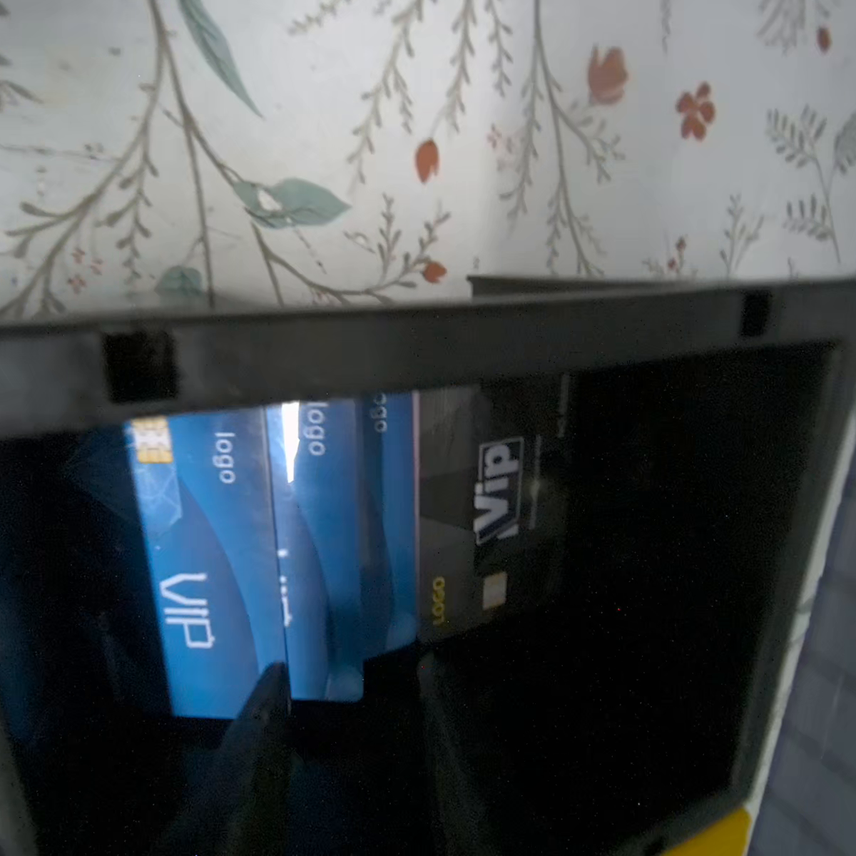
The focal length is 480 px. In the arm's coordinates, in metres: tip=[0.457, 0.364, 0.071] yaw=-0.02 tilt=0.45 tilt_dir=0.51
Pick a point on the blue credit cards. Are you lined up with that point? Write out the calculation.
Blue credit cards: at (206, 563)
Going straight down, the gripper lands at: (326, 609)
Gap right in the picture ≈ -0.027 m
Gap up in the picture ≈ 0.015 m
Picture right, in the arm's axes = (cos(yaw), sin(yaw)) = (cos(-0.02), sin(-0.02)) = (1.000, -0.020)
Picture up, in the arm's axes = (-sin(yaw), cos(yaw)) = (0.020, 1.000)
Move = gap right × picture right + gap up × picture up = -0.027 × (1.000, -0.020) + 0.015 × (0.020, 1.000) = (-0.027, 0.016) m
Goal = tip + move = (0.457, 0.364) + (-0.027, 0.016) = (0.430, 0.380) m
Distance to move = √((-0.027)² + 0.016²) = 0.031 m
Lined up (within 0.02 m)? 0.031 ≥ 0.02, so no
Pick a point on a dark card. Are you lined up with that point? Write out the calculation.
Dark card: at (495, 511)
Going straight down, the gripper lands at: (326, 609)
Gap right in the picture ≈ 0.053 m
Gap up in the picture ≈ 0.014 m
Picture right, in the arm's axes = (cos(yaw), sin(yaw)) = (cos(-0.02), sin(-0.02)) = (1.000, -0.020)
Picture up, in the arm's axes = (-sin(yaw), cos(yaw)) = (0.020, 1.000)
Move = gap right × picture right + gap up × picture up = 0.053 × (1.000, -0.020) + 0.014 × (0.020, 1.000) = (0.053, 0.013) m
Goal = tip + move = (0.457, 0.364) + (0.053, 0.013) = (0.510, 0.377) m
Distance to move = √(0.053² + 0.013²) = 0.055 m
Lined up (within 0.02 m)? 0.055 ≥ 0.02, so no
